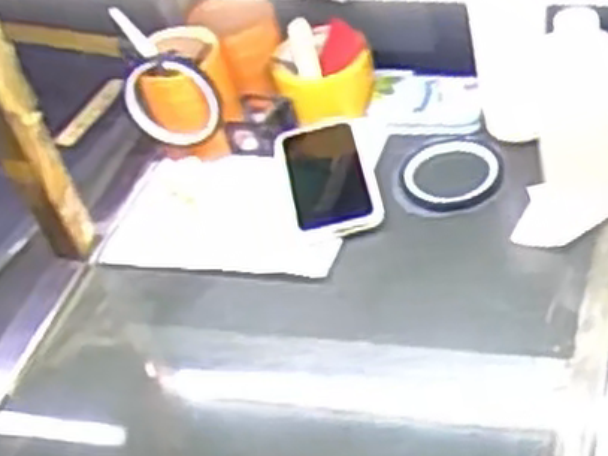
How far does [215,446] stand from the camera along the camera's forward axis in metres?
1.141

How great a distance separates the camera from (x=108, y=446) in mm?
1183

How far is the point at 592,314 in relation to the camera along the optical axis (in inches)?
32.13

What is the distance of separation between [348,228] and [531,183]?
6.46 inches

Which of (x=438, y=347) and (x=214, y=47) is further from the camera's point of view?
(x=214, y=47)

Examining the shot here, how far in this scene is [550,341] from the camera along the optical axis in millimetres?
802

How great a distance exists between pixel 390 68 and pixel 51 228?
0.349 meters

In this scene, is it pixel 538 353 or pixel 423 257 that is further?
pixel 423 257

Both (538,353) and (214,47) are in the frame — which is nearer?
(538,353)

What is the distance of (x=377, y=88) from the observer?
1045 millimetres

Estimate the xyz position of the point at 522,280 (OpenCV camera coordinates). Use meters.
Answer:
(0.178, 0.042, 0.858)

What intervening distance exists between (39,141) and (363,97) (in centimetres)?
29.4

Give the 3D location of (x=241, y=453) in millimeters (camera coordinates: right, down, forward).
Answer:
(-65, 238, 1136)

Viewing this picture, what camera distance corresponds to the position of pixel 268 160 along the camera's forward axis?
3.375 ft

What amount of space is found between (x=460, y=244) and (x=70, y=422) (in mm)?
514

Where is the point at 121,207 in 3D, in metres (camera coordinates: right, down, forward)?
(-0.162, -0.018, 1.020)

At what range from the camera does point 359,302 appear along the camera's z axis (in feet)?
2.857

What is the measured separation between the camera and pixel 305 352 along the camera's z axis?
2.877ft

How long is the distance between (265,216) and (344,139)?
4.79 inches

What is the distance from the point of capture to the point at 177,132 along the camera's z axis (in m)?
1.042

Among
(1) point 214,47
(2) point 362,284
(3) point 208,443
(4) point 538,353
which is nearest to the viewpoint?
(4) point 538,353

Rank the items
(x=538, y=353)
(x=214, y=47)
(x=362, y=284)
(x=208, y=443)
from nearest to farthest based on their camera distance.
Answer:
(x=538, y=353)
(x=362, y=284)
(x=214, y=47)
(x=208, y=443)

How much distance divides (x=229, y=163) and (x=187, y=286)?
0.477 ft
